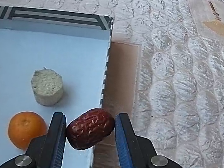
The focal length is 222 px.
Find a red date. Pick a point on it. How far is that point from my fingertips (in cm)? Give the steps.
Where the fingertips would meet: at (88, 125), depth ≈ 13.1 cm
Red date: at (90, 128), depth ≈ 11.4 cm
Forward = object depth − fingertip depth = 11.4 − 13.1 = -1.7 cm
Right of the fingertips ≈ 0.1 cm
Down from the fingertips ≈ -0.3 cm
Total distance = √(forward² + right² + down²) = √((-1.7)² + 0.1² + (-0.3)²) = 1.7 cm
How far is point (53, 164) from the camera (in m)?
0.080
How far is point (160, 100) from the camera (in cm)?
22.3
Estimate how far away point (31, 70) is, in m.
0.242
